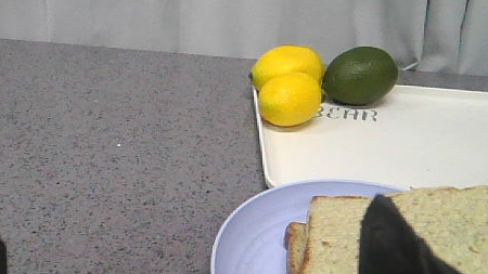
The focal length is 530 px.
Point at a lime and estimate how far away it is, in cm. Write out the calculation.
Pixel: (360, 76)
Edge pixels: (323, 76), (397, 76)
Span in the image = 397 - 323 = 74 px
Actual span ≈ 8.2 cm
Depth = focal length × actual span / span in the image = 530 × 8.2 / 74 = 58.7 cm
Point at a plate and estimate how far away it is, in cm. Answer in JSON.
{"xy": [249, 273], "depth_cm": 36.3}
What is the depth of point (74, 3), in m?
0.727
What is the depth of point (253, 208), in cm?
39.4
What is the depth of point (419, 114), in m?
0.626
